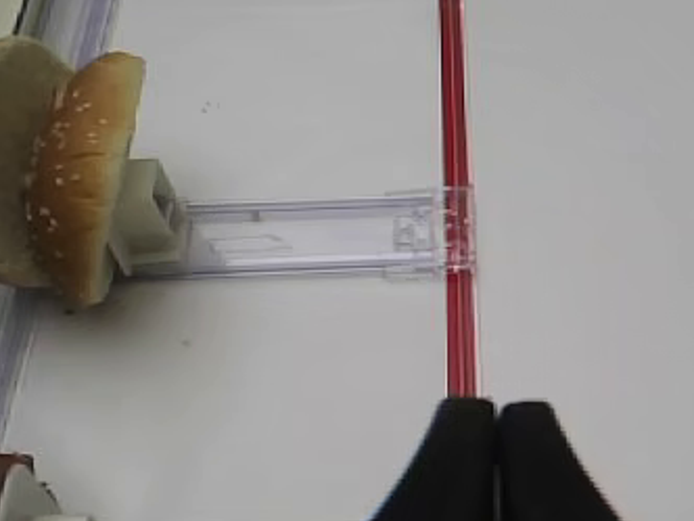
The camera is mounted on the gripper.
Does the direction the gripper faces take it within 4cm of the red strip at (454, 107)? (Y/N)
N

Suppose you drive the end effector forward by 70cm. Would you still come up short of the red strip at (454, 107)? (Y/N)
N

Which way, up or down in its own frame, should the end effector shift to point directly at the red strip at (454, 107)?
down

